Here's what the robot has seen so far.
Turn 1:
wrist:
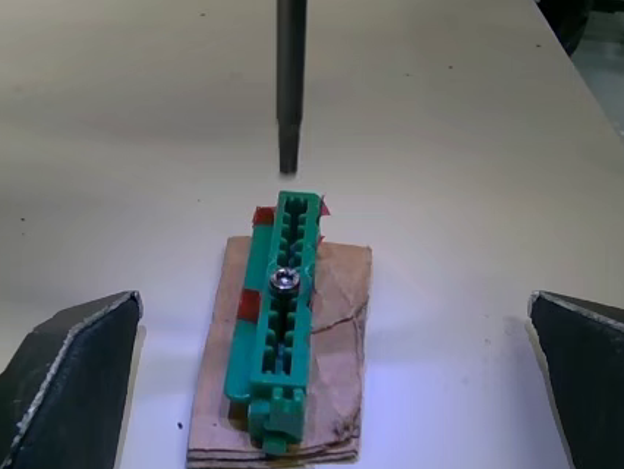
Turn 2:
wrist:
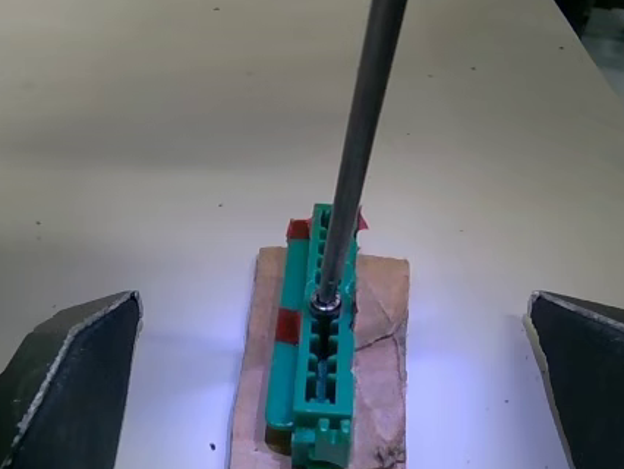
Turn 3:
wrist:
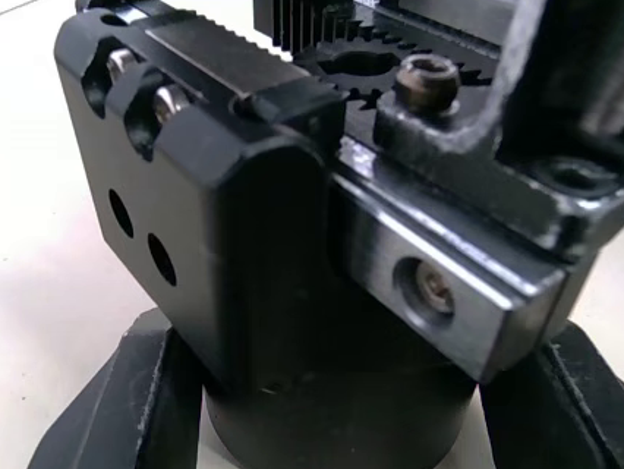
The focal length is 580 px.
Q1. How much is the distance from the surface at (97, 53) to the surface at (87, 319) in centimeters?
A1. 6 cm

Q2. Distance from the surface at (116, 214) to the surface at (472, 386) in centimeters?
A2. 5 cm

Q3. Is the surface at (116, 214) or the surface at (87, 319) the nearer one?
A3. The surface at (116, 214)

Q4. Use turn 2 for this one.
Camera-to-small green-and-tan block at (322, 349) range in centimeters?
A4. 8 cm

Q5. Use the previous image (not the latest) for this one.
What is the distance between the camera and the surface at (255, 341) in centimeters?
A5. 10 cm

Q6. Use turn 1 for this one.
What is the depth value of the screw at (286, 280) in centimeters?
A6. 9 cm

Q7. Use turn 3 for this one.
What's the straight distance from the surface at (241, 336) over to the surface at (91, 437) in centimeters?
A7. 2 cm

